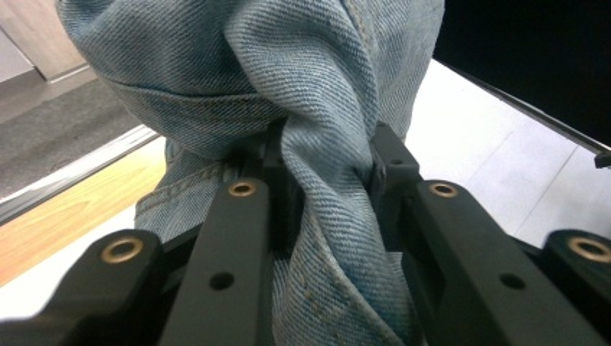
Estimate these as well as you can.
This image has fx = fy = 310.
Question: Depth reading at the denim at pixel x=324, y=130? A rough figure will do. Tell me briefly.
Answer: 3 inches, roughly.

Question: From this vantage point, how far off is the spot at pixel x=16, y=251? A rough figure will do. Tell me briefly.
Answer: Approximately 16 inches.

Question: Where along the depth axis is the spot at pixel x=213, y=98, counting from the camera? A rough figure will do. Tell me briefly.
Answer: Approximately 4 inches.

